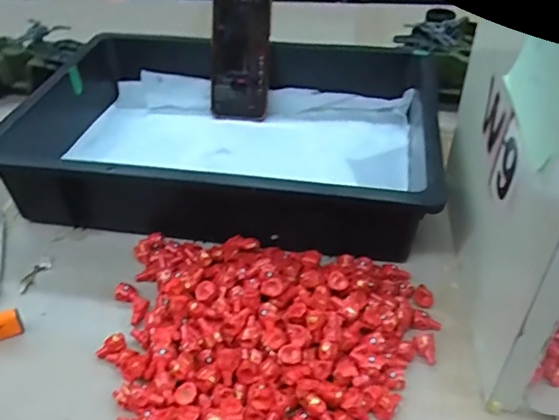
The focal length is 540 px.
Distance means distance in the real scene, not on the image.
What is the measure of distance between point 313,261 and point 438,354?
13.5 centimetres

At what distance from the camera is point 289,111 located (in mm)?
720

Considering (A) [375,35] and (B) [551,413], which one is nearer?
(B) [551,413]

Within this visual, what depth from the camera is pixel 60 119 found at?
0.646 m

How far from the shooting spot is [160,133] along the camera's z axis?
0.694 m

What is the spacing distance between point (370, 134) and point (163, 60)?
0.350 meters

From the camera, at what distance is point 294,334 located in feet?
1.388

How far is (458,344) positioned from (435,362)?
0.107ft

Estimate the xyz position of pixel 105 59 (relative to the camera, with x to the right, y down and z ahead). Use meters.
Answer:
(-0.238, -0.206, 0.740)

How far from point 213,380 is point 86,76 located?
18.39 inches

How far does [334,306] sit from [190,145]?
12.06 inches

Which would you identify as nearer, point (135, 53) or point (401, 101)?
point (401, 101)

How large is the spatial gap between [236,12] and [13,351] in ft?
1.553

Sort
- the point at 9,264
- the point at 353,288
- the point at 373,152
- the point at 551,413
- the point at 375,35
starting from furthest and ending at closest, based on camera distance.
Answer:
the point at 375,35, the point at 373,152, the point at 9,264, the point at 353,288, the point at 551,413

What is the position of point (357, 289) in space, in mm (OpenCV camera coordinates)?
(67, 68, 463)

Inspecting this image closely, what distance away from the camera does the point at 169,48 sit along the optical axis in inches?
32.44

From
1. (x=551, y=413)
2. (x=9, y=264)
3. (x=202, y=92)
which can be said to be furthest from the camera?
(x=202, y=92)

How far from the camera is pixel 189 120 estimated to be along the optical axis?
0.716 meters

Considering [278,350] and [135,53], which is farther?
[135,53]

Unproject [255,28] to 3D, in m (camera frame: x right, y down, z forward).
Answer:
(-0.030, -0.234, 0.699)

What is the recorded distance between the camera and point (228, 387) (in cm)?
39.5

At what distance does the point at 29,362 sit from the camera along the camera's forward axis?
0.443 m

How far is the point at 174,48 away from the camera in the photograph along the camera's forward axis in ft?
2.707
